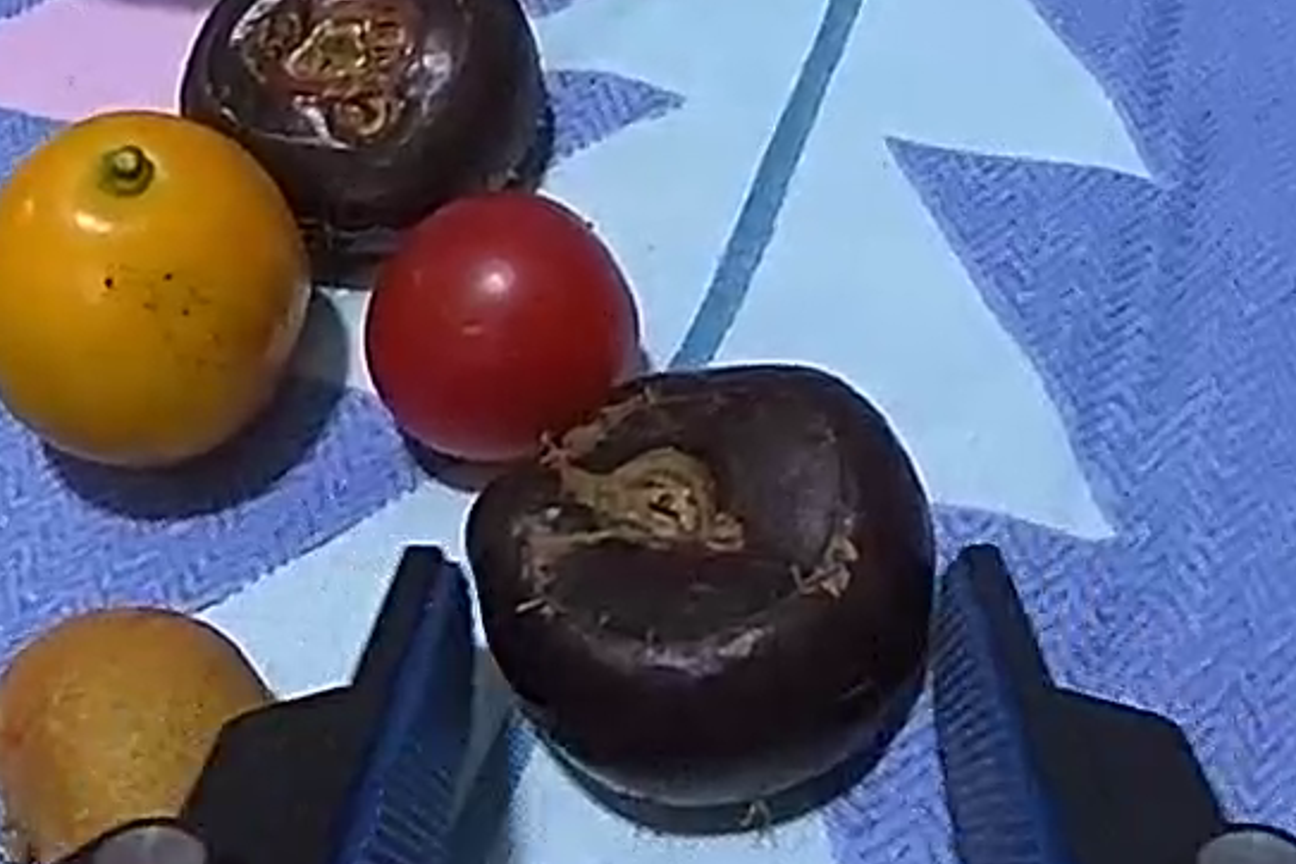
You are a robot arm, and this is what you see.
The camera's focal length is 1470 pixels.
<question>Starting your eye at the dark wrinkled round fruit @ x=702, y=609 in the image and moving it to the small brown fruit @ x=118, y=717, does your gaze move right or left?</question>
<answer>left</answer>
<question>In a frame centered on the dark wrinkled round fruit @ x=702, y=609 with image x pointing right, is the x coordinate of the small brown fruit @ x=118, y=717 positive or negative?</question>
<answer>negative</answer>
